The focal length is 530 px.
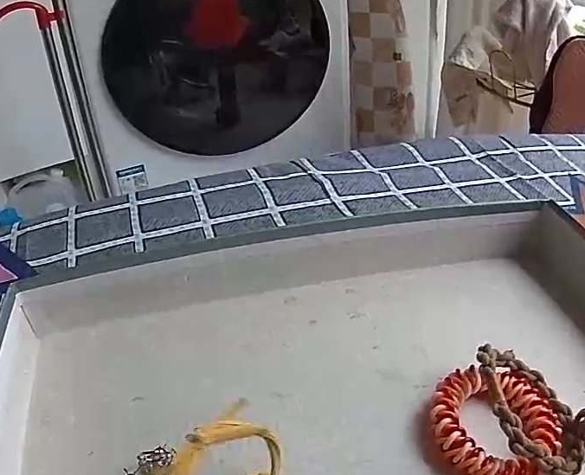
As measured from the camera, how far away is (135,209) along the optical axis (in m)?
0.348

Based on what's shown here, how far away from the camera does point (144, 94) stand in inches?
43.58

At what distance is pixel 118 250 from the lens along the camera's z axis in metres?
0.313

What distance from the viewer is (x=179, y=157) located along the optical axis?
1211 millimetres

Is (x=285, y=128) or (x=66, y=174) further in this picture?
(x=285, y=128)

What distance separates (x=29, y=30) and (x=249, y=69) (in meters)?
0.479

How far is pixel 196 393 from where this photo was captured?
21.1 cm

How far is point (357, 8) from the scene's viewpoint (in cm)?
122.9

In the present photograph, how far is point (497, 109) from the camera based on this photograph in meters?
0.951

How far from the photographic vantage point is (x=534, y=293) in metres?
0.264

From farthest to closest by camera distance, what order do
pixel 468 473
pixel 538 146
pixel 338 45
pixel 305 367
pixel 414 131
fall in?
pixel 414 131, pixel 338 45, pixel 538 146, pixel 305 367, pixel 468 473

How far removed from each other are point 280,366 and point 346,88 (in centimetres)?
113.5

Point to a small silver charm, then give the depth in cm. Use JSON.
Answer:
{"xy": [157, 458], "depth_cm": 17.6}

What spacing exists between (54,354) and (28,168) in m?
1.028

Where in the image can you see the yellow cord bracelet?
(231,432)

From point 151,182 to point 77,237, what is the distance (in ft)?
3.034

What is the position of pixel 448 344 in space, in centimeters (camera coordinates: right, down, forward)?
(7.1, 4.6, 23.2)

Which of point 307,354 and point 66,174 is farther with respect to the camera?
point 66,174

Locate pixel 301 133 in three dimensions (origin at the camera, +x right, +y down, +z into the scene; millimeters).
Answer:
(24, -252, 1275)
